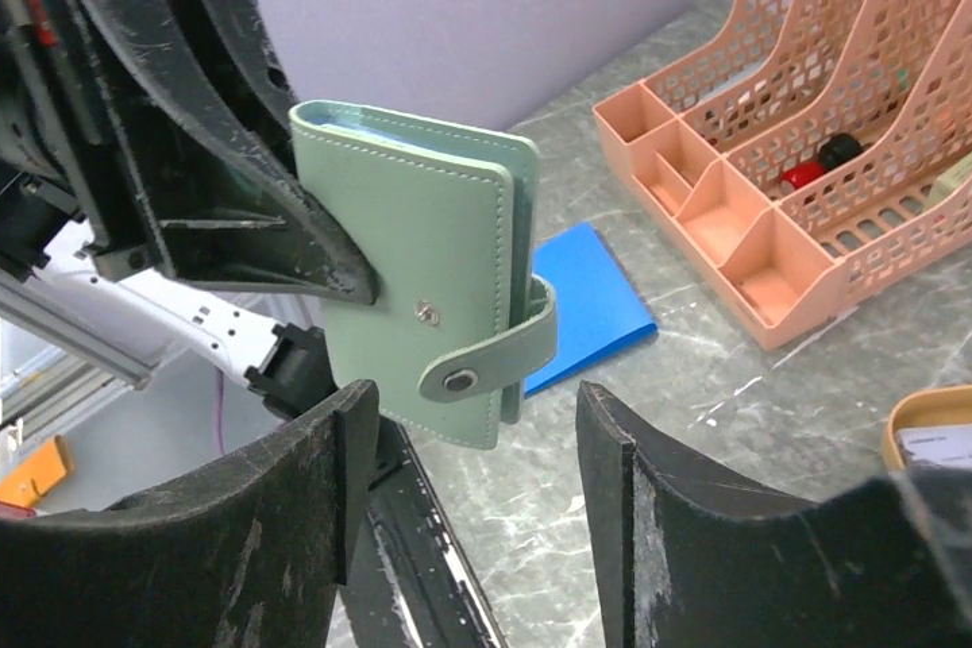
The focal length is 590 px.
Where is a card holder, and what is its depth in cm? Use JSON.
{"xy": [416, 257], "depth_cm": 17.2}
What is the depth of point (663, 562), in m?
0.070
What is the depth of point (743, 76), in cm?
70.2
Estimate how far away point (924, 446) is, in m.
0.437
